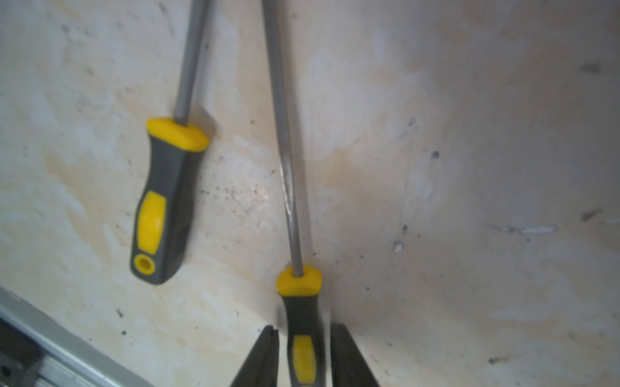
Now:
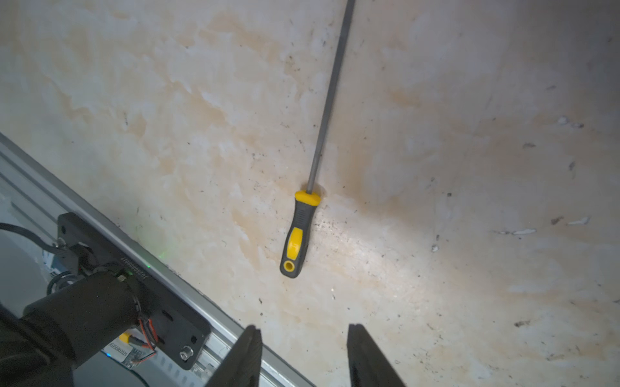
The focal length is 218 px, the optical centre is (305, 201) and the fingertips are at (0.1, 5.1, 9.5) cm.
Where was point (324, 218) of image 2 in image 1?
[217, 182]
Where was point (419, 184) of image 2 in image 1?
[387, 130]
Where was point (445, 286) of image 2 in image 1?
[404, 305]
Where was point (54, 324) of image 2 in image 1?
out of view
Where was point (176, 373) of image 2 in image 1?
out of view
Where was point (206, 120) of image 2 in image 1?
out of view
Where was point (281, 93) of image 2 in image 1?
out of view
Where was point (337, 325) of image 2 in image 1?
[242, 352]
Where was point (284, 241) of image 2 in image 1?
[134, 217]
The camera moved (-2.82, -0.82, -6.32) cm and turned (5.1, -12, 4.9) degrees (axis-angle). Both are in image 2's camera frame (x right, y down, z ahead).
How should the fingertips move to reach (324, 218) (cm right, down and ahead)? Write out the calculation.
In image 1: (217, 182)
Lens distortion: small
Corrected for the turn = (217, 182) rotated by (-5.1, 12, -4.9) degrees = (266, 207)
Disparity in x = 266 − 324 = -58 px
Pixels from centre = 266 − 305 = -39 px
Depth = (focal length × move right − pixels from centre × move ahead) ÷ disparity = (218 × (-2.82) − (-39) × (-6.32)) ÷ (-58) = (-614.76 − 246.48) ÷ (-58) = -861.24 ÷ (-58) = 14.8 cm
Right of the camera = (x − centre x) × depth ÷ focal length = (324 − 305) × 14.8 ÷ 218 = 1.3 cm
Down from the camera = (y − centre y) × depth ÷ focal length = (218 − 201) × 14.8 ÷ 218 = 1.2 cm
From the fingertips = (right, down, depth) − fingertips = (1.3, 1.2, 14.8) − (0.1, 5.1, 9.5) = (1.2, -3.9, 5.3) cm
If I closed now, would that point be between the fingertips? no
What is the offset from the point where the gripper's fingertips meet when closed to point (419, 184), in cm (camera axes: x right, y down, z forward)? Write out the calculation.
In image 1: (387, 130)
Lens distortion: small
Corrected for the turn = (387, 130) rotated by (-5.1, 12, -4.9) degrees = (435, 135)
Disparity in y = 135 − 184 = -49 px
Pixels from centre = 135 − 201 = -66 px
Depth = (focal length × move down − pixels from centre × move ahead) ÷ disparity = (218 × (-0.82) − (-66) × (-6.32)) ÷ (-49) = (-178.76 − 417.12) ÷ (-49) = -595.88 ÷ (-49) = 12.2 cm
Right of the camera = (x − centre x) × depth ÷ focal length = (419 − 305) × 12.2 ÷ 218 = 6.4 cm
Down from the camera = (y − centre y) × depth ÷ focal length = (184 − 201) × 12.2 ÷ 218 = -1.0 cm
From the fingertips = (right, down, depth) − fingertips = (6.4, -1.0, 12.2) − (0.1, 5.1, 9.5) = (6.3, -6.1, 2.7) cm
If I closed now, would that point be between the fingertips? no
